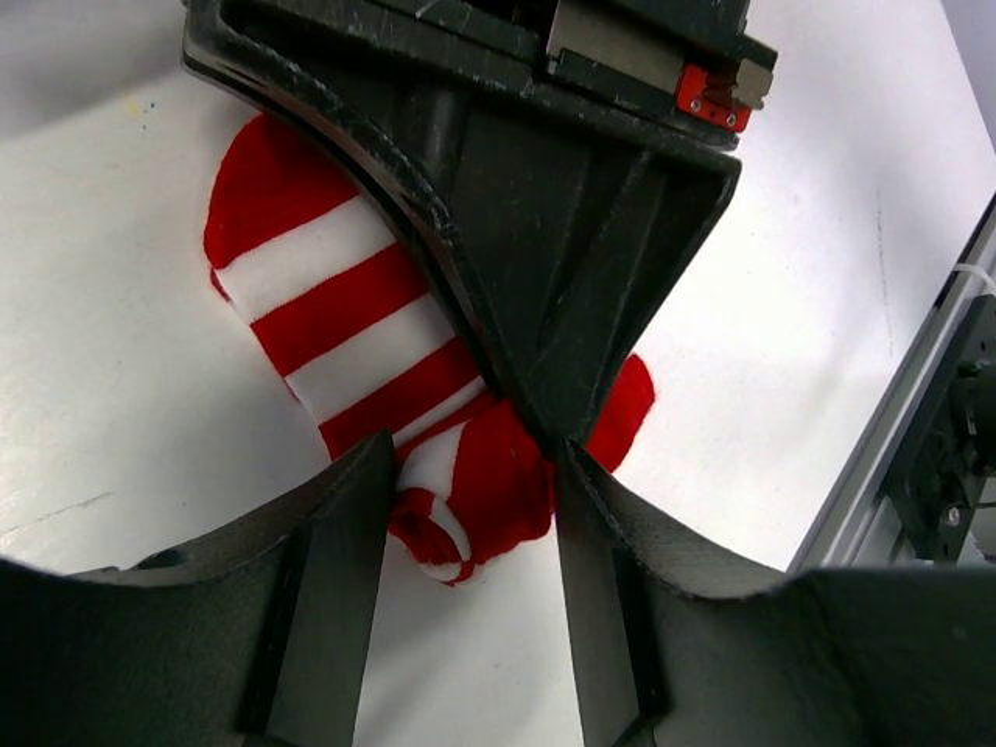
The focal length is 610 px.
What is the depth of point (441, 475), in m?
0.142
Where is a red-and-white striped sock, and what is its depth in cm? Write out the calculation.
Location: (336, 304)
Endpoints: (230, 149), (503, 552)
Size in pixels = √((503 − 230)² + (552 − 149)²) = 487 px
Physical size ≈ 11.8 cm
Depth = focal length × physical size ÷ size in pixels = 610 × 11.8 ÷ 487 = 14.8 cm
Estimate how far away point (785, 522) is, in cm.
26.4
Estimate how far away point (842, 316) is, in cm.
31.2
